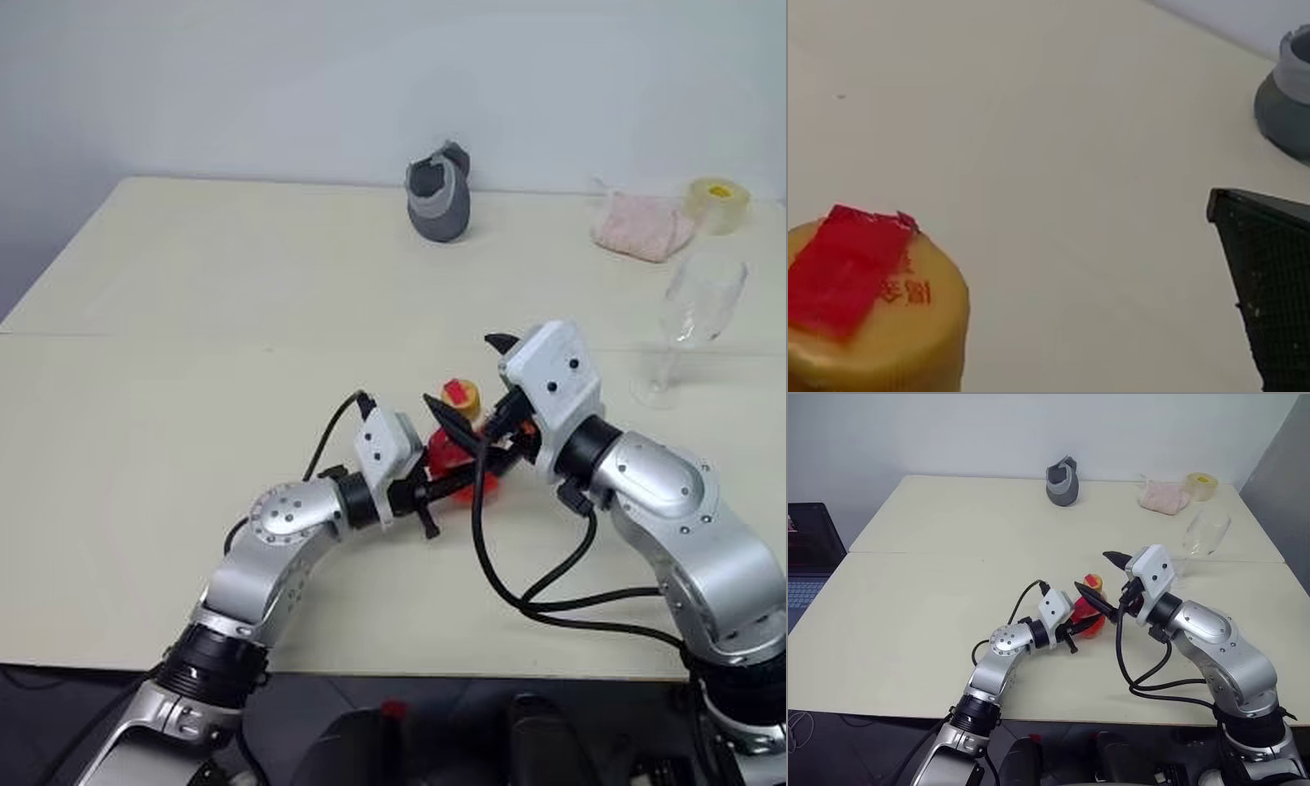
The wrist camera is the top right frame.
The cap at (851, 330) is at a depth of 8.0 centimetres.
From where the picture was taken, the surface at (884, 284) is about 8.6 centimetres away.
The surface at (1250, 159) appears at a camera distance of 49.2 centimetres.
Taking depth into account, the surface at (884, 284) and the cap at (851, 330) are 0.8 centimetres apart.
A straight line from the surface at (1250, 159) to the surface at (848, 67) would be 27.8 centimetres long.
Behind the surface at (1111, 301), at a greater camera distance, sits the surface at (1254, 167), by 14.0 centimetres.
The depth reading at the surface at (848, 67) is 45.2 centimetres.
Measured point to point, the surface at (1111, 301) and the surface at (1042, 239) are 4.8 centimetres apart.
